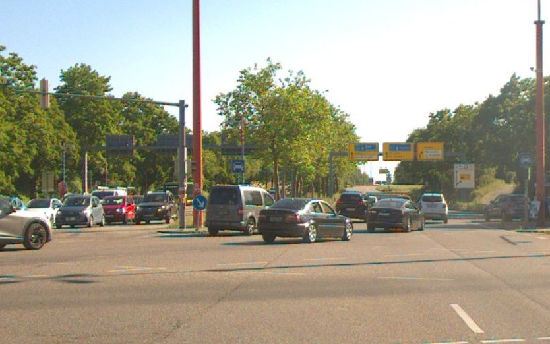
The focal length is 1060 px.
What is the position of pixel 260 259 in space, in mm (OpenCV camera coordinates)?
(-339, 1997, 25477)

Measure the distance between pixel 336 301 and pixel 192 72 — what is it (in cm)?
3364

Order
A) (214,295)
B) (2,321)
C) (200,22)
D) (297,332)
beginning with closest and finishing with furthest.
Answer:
(297,332) → (2,321) → (214,295) → (200,22)

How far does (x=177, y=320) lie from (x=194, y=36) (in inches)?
1414

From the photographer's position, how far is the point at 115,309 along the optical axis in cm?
1465

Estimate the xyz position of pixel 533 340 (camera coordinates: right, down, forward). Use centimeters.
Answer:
(286, 178, 1158)

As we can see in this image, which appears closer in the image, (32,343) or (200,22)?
(32,343)

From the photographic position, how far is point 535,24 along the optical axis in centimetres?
5432

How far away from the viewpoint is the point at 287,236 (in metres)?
34.2

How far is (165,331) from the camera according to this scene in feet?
40.6

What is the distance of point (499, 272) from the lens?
70.2 feet

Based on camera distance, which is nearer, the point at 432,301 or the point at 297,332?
the point at 297,332

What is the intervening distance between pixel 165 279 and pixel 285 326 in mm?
7313

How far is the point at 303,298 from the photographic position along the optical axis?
52.0ft

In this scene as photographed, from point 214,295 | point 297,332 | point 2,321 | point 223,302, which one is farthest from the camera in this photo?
point 214,295

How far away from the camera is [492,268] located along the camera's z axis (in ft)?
72.8

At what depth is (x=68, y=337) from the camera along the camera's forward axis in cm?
1190

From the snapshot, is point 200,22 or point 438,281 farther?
point 200,22

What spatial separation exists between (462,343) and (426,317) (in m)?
2.26

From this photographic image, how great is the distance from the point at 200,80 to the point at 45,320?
1395 inches

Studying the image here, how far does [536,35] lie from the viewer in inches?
2139

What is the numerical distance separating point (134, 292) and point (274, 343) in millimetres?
5827

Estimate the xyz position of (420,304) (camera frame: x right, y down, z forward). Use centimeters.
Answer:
(210, 182, 1524)
